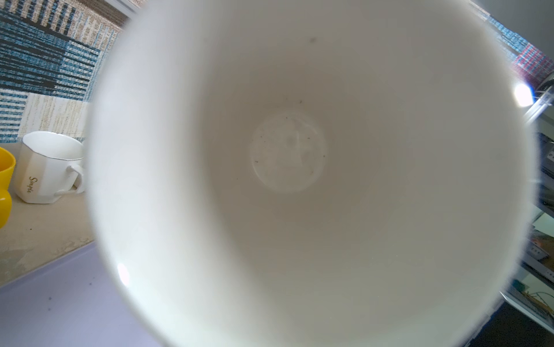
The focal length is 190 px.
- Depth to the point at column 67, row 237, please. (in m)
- Around 0.354 m.
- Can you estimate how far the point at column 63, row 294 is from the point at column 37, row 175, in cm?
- They're about 19.5 cm apart.
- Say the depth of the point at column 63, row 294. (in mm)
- About 289 mm from the camera.
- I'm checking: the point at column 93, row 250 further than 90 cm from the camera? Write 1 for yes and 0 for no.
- 0
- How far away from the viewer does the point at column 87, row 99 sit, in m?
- Approximately 0.559 m.
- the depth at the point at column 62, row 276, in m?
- The point at column 62, row 276 sits about 0.304 m away.
